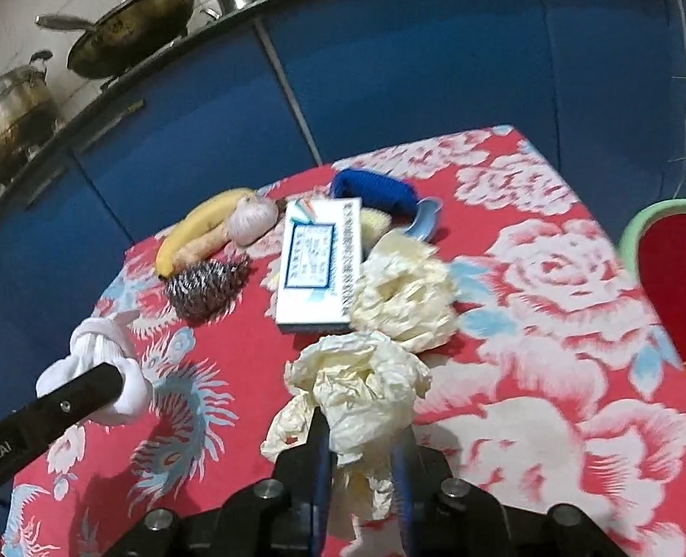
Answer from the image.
What depth does the camera see the spot at pixel 391,443 at (cm)? Use a full sentence. Answer: In camera coordinates, the spot at pixel 391,443 has a depth of 9 cm.
What depth does the camera see the spot at pixel 587,183 at (cm)? Use a full sentence. Answer: In camera coordinates, the spot at pixel 587,183 has a depth of 67 cm.
What depth does the camera see the spot at pixel 467,111 at (cm)? Use a full sentence. Answer: In camera coordinates, the spot at pixel 467,111 has a depth of 56 cm.
What depth does the camera see the spot at pixel 230,219 at (cm)? Use a full sentence. Answer: In camera coordinates, the spot at pixel 230,219 has a depth of 34 cm.
What depth does the camera see the spot at pixel 439,143 at (cm)? Use a full sentence. Answer: In camera coordinates, the spot at pixel 439,143 has a depth of 39 cm.
What depth does the camera see the spot at pixel 384,70 at (cm)? Use a full sentence. Answer: In camera coordinates, the spot at pixel 384,70 has a depth of 51 cm.
